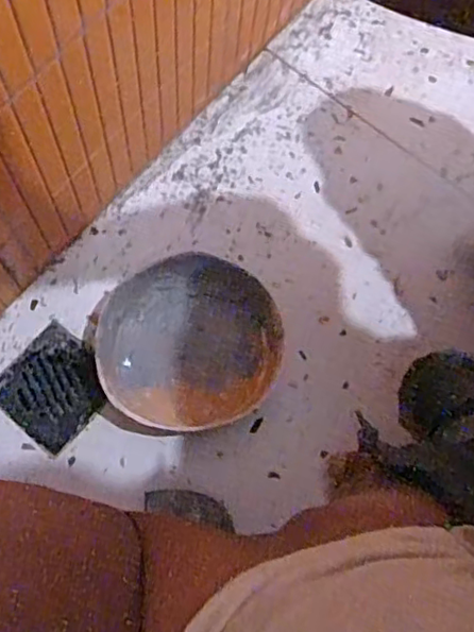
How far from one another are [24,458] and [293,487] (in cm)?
28.9

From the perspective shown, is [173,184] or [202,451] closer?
[202,451]

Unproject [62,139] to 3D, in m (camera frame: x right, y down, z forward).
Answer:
(-0.159, -0.160, 0.592)

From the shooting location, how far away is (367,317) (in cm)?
75.6

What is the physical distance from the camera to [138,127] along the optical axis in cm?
70.7

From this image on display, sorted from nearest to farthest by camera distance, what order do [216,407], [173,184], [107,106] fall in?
[107,106]
[216,407]
[173,184]

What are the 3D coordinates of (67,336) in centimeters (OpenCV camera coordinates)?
(-19.2, 2.3, 73.1)

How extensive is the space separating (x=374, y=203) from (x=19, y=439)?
0.489m

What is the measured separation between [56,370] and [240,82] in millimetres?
425

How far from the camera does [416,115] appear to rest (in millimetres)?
832

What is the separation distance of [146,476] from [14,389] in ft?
0.580

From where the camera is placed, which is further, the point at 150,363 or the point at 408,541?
the point at 150,363

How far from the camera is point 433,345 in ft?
2.459

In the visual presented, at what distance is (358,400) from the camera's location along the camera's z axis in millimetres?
733

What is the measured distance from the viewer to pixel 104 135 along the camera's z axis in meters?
0.658

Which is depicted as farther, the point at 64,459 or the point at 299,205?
the point at 299,205

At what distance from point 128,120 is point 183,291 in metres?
0.191

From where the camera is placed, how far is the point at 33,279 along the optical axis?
2.421 ft

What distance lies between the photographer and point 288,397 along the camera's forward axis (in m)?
0.727

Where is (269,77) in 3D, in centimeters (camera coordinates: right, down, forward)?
(3.9, -29.7, 83.4)

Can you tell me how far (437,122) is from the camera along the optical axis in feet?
2.720

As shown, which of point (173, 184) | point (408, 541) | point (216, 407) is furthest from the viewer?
point (173, 184)

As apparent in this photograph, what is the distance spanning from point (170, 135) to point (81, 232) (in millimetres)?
162
